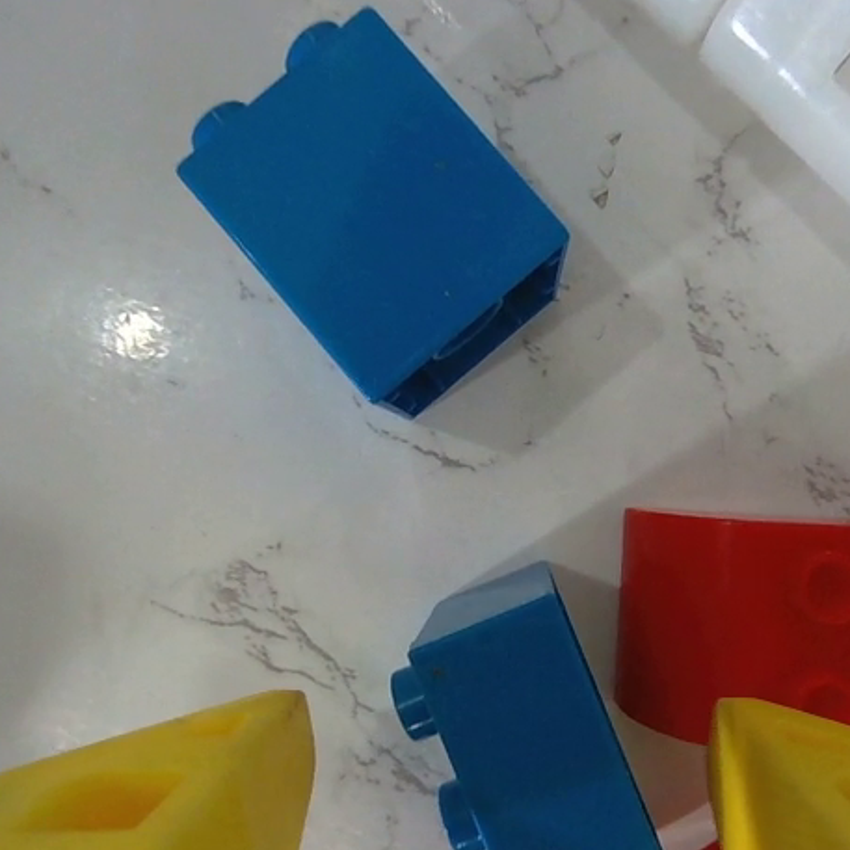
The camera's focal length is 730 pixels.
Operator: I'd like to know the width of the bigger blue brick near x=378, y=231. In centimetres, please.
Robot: 3.1 centimetres.
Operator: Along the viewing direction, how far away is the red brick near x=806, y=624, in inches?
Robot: 3.8 inches.
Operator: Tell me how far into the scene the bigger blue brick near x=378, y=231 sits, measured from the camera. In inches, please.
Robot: 3.4 inches.
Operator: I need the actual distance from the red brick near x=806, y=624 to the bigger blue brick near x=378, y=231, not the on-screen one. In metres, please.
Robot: 0.074 metres.
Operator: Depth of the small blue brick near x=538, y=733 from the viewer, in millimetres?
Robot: 86 millimetres.
